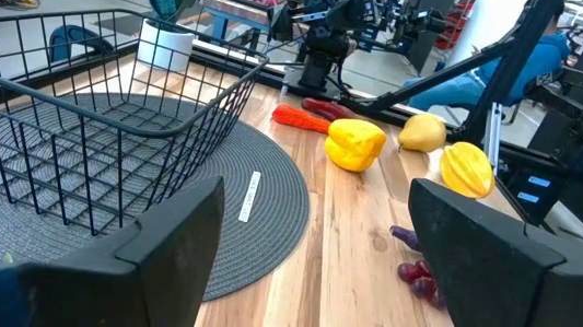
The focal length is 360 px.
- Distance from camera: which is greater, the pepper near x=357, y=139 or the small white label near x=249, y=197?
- The pepper.
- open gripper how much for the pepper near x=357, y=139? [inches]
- 3.1 inches.
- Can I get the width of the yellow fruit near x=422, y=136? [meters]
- 0.079 meters.
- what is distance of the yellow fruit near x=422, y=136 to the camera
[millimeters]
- 628 millimeters.
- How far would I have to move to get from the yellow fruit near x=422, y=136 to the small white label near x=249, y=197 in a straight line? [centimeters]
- 37.2 centimeters.
